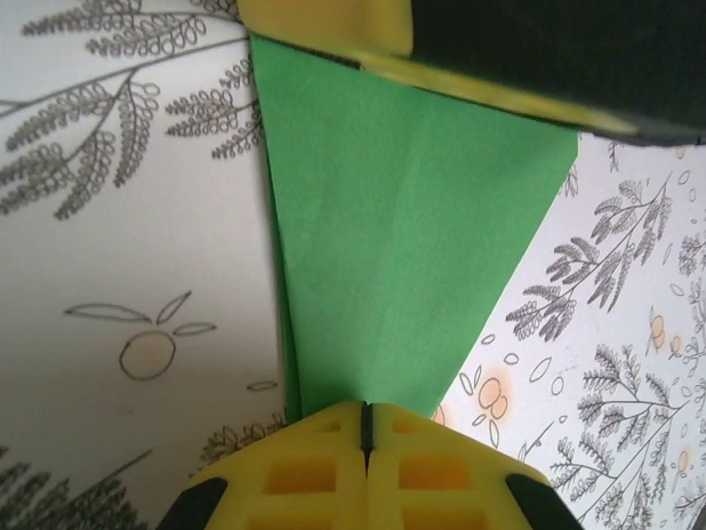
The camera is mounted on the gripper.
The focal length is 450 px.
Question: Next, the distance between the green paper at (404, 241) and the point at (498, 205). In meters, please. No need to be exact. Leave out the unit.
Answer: 0.03

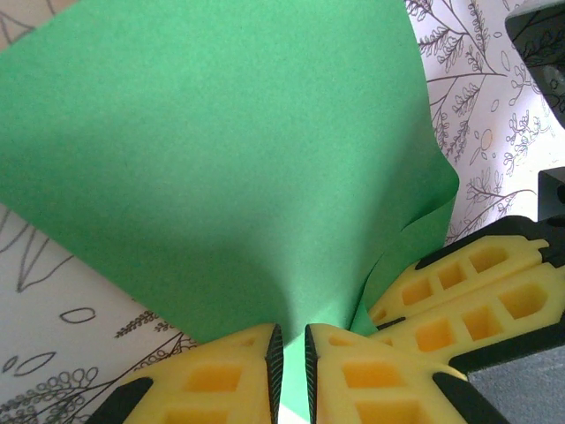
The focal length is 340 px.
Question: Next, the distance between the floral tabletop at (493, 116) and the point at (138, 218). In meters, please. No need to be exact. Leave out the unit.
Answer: 0.14

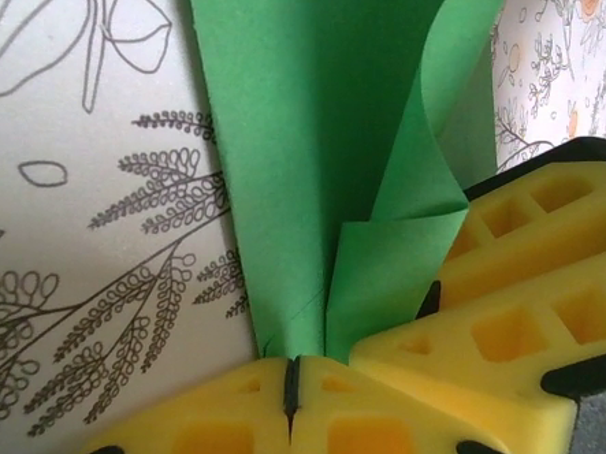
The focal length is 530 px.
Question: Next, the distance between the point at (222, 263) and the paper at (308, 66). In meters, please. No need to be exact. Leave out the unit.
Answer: 0.03

